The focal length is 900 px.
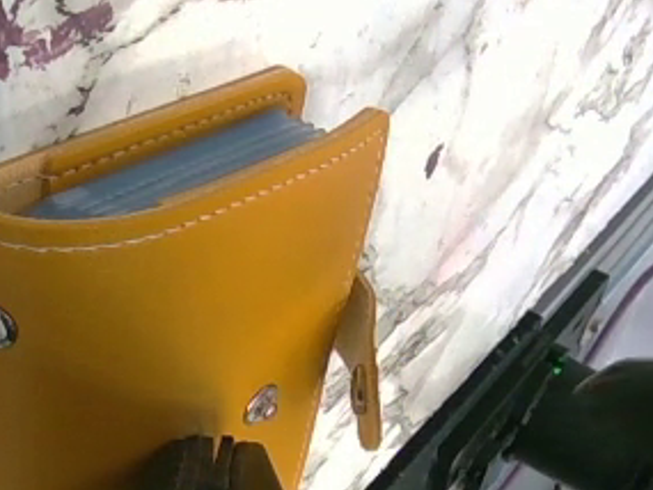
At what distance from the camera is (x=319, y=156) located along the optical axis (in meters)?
0.137

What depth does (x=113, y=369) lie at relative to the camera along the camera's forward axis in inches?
4.66

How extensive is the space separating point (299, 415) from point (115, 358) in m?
0.066

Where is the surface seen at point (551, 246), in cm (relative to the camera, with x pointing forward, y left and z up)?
(41.2, -10.0, -0.1)

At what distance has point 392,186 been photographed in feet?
0.741

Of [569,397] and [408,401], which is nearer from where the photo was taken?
[408,401]

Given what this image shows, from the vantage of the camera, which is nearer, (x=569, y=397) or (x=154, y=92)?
(x=154, y=92)

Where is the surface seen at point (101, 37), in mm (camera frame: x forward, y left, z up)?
(119, 29, 27)

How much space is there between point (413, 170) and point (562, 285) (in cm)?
27.3

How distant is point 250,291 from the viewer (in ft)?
0.442

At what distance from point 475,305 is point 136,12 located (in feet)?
0.799

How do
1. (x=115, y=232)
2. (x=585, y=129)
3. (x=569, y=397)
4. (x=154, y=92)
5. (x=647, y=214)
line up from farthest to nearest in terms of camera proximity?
(x=647, y=214)
(x=569, y=397)
(x=585, y=129)
(x=154, y=92)
(x=115, y=232)

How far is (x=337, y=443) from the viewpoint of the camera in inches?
10.90

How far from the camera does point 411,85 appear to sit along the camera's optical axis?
0.209 m

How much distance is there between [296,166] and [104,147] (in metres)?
0.027

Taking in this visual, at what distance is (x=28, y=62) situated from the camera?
0.110 m

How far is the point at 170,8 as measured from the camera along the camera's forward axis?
0.128 meters

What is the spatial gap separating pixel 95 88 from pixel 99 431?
0.047 m

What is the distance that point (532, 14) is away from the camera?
0.259 meters

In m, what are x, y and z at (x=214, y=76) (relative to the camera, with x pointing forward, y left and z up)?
(0.143, 0.018, 0.026)

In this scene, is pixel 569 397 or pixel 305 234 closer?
pixel 305 234

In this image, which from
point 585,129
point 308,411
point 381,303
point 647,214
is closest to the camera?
point 308,411
